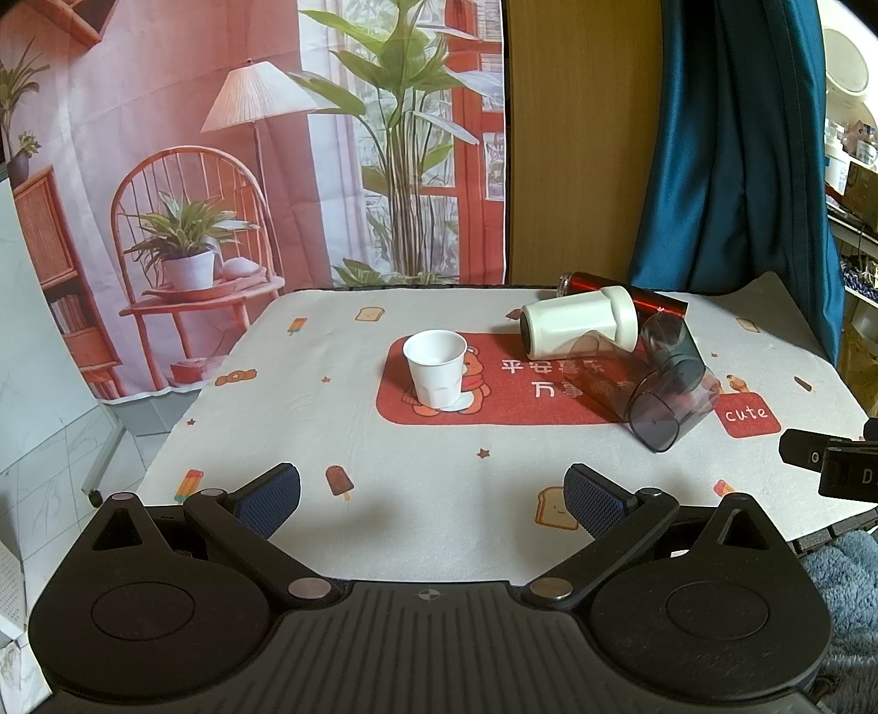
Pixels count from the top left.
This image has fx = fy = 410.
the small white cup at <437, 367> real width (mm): 55
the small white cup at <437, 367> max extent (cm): 8.7
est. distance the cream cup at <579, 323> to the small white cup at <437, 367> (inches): 7.2
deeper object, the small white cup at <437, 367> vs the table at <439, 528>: small white cup
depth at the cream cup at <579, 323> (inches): 17.8
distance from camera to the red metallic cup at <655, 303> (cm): 50.0
